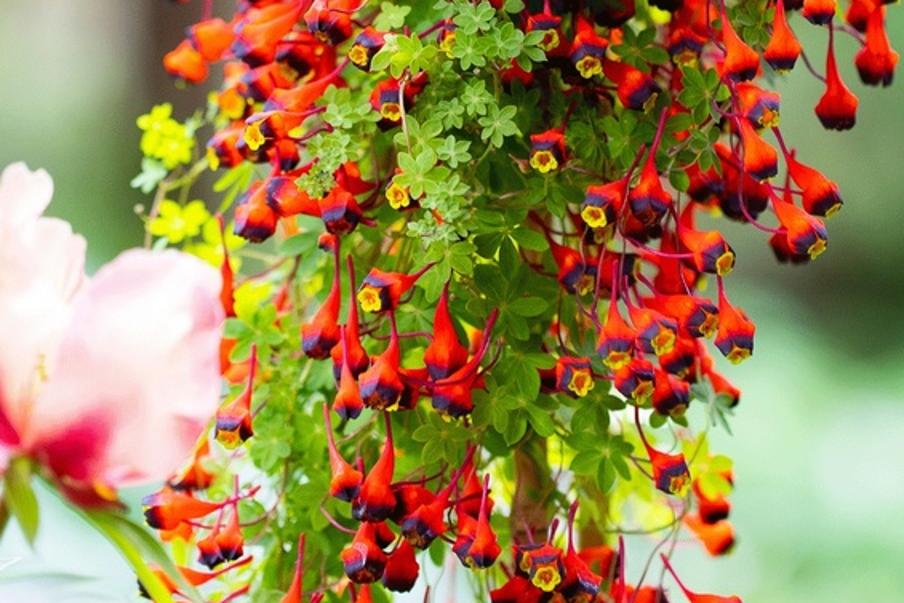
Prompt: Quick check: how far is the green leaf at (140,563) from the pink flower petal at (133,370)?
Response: 2.4 inches

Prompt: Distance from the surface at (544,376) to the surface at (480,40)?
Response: 4.8 inches

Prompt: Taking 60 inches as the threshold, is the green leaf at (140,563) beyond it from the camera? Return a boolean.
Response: false

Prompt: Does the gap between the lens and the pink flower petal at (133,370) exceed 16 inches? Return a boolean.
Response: true

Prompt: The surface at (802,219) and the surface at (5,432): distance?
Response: 10.9 inches

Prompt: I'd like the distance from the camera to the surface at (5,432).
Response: 27.2 inches

